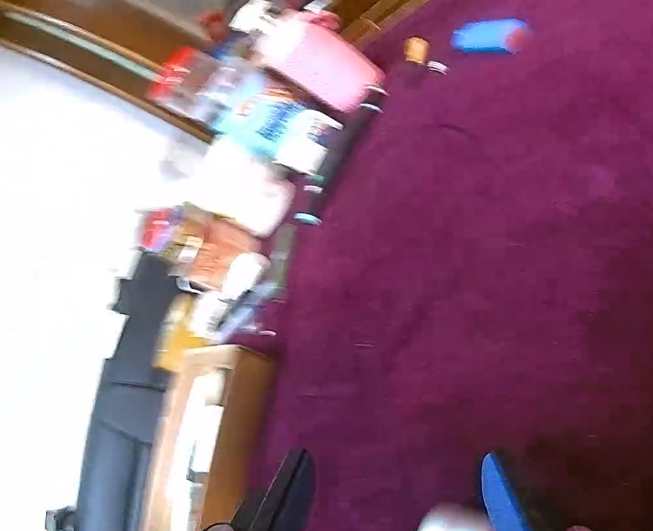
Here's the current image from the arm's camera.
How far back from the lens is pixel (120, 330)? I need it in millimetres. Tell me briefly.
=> From the viewpoint of this photo, pixel (120, 330) is 1344 mm away.
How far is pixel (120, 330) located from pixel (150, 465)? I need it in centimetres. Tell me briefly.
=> Measured point to point, pixel (120, 330) and pixel (150, 465) are 50.0 cm apart.
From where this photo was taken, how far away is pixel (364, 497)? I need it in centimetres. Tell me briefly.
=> Seen from the camera, pixel (364, 497) lies at a depth of 16.5 cm.
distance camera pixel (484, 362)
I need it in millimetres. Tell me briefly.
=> Looking through the camera, pixel (484, 362) is about 152 mm away.
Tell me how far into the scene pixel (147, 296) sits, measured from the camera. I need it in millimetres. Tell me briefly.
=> The distance from the camera to pixel (147, 296) is 1360 mm.
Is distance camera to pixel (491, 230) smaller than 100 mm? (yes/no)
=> No
